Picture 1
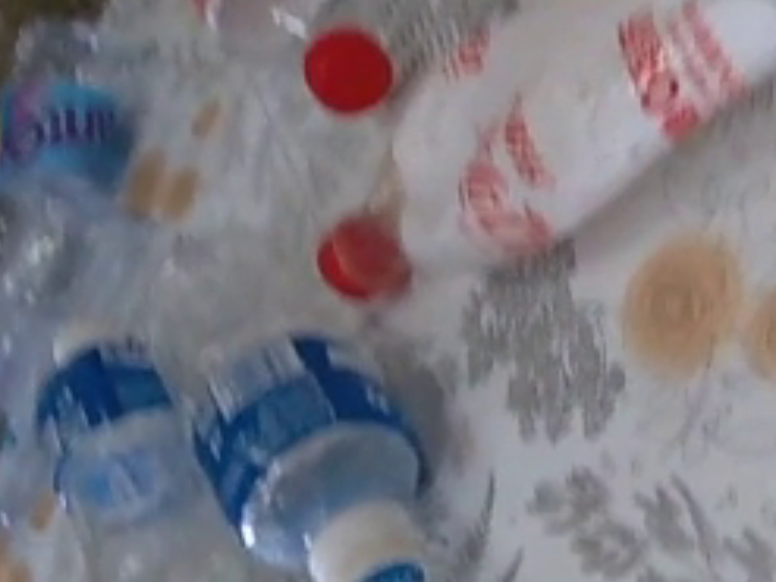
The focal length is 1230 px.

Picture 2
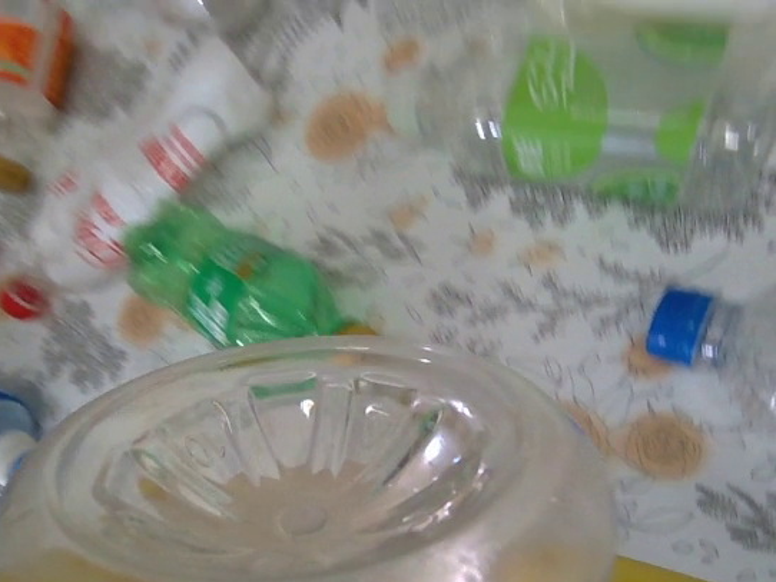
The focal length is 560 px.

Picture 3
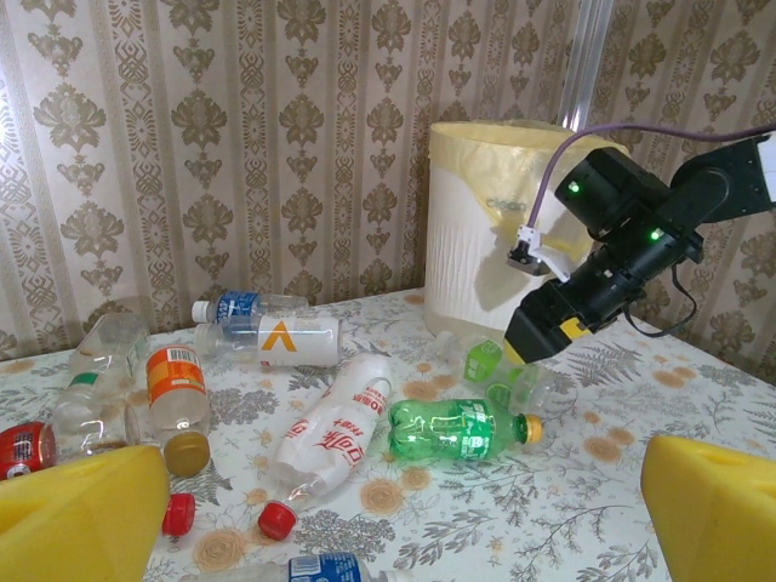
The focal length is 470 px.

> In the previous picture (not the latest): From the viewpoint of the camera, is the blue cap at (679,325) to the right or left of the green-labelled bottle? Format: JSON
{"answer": "right"}
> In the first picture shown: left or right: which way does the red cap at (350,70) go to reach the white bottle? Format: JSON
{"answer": "right"}
